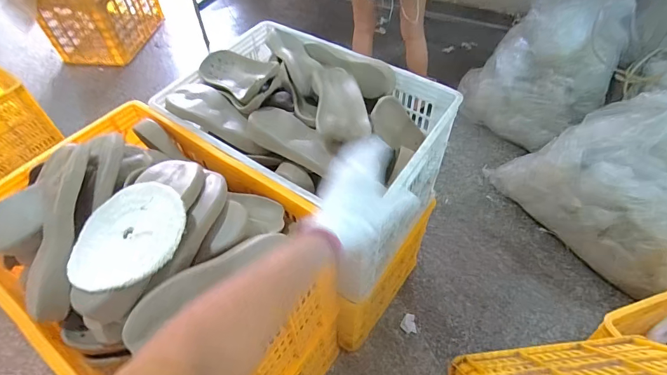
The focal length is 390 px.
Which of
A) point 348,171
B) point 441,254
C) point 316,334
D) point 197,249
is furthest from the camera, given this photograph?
point 441,254

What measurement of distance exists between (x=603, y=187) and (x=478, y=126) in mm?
810

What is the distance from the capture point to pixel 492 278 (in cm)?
154.2

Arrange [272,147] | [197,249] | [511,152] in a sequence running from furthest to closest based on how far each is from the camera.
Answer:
[511,152] > [272,147] > [197,249]

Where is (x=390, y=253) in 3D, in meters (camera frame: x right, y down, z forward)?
(0.162, 0.185, 1.089)

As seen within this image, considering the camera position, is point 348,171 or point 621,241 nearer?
point 348,171

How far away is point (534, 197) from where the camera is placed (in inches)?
63.83

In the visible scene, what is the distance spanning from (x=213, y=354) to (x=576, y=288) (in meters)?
1.619

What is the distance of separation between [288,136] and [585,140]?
1210 mm

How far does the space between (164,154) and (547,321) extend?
1.422 metres

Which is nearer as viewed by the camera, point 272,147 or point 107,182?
point 107,182

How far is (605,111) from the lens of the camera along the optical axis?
1484 mm

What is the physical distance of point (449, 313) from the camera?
1.449 metres

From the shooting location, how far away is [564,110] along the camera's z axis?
1.775 meters

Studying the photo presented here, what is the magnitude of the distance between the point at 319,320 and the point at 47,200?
24.72 inches

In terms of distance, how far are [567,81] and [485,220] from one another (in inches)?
28.46

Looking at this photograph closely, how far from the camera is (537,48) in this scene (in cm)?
179.4

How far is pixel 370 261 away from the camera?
93.6 centimetres

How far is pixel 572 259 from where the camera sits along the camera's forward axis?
1577mm

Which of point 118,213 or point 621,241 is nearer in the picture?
point 118,213

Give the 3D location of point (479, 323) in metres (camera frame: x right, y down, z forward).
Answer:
(0.541, 0.501, 1.426)

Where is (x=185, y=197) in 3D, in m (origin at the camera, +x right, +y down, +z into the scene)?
(-0.246, 0.017, 0.644)

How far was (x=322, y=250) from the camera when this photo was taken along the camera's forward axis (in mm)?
443
